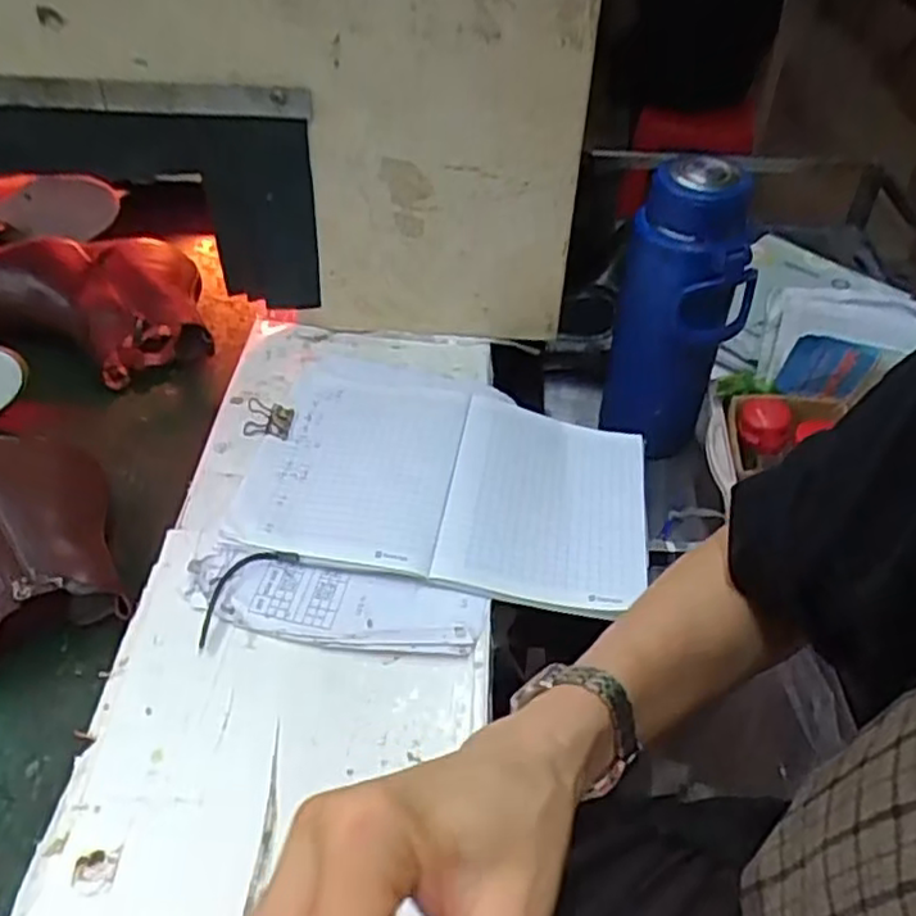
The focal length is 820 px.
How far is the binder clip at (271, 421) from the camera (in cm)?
68.2
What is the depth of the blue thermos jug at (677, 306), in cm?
75.8
